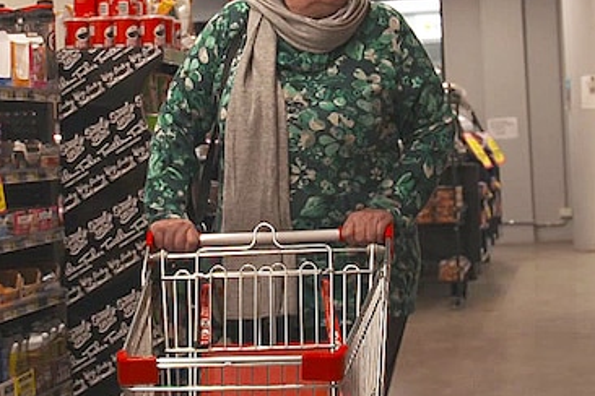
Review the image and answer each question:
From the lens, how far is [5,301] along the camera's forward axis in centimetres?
421

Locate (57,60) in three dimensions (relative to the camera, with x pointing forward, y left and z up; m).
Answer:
(4.54, 0.86, 0.49)

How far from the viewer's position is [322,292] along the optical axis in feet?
9.62

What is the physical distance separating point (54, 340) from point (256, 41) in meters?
1.82

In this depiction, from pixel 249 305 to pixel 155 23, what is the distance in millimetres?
2144

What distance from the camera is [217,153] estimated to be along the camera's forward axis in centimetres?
324

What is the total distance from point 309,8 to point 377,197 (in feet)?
1.62

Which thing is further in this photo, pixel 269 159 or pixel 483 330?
pixel 483 330

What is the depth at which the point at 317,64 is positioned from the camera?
3.08 meters

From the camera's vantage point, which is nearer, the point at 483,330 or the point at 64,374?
the point at 64,374

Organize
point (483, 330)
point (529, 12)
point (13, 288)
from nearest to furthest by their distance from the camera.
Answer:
1. point (13, 288)
2. point (483, 330)
3. point (529, 12)

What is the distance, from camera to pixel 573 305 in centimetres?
1008

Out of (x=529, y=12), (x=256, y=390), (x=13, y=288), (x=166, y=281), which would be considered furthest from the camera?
(x=529, y=12)

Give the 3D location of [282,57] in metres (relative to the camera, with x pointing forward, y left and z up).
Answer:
(3.10, 0.04, 0.34)

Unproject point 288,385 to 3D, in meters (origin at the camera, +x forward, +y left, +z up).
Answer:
(2.40, 0.02, -0.35)

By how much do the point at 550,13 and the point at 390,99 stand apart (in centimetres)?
1381

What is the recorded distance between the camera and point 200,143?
10.9 ft

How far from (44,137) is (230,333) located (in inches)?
77.6

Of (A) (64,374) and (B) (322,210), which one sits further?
(A) (64,374)

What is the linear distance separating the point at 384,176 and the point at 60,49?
6.30 feet

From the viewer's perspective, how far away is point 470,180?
10632 millimetres

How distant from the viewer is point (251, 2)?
3.15 m

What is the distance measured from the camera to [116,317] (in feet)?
15.0
